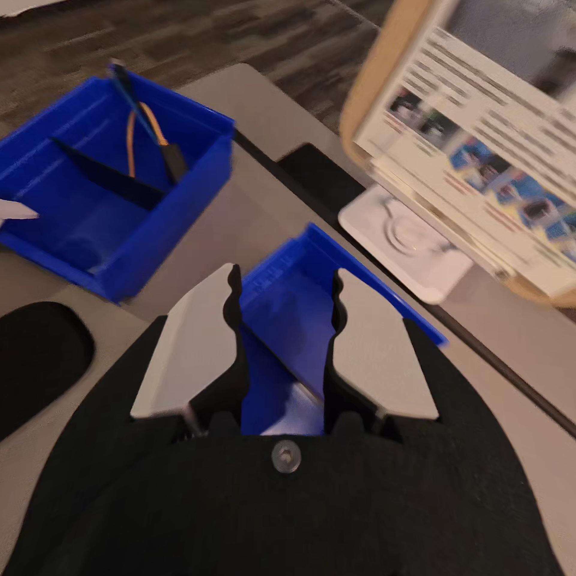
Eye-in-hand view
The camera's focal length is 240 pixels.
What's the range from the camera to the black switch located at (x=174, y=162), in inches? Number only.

14.3

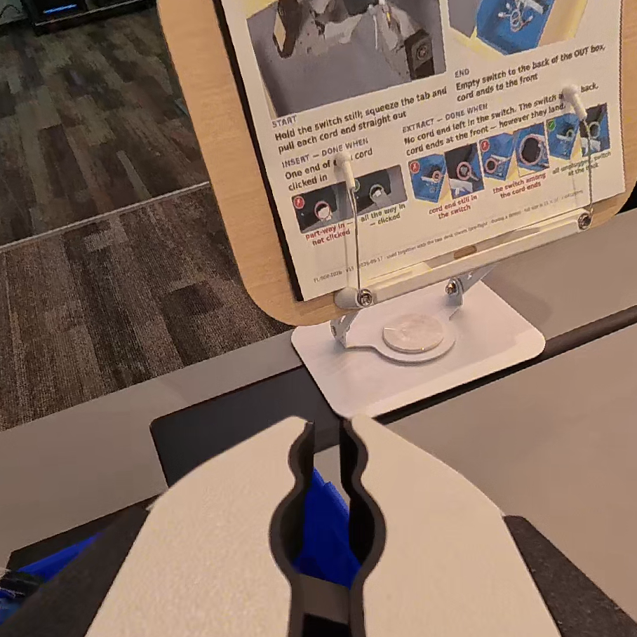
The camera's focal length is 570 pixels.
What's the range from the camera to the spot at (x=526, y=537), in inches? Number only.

3.3

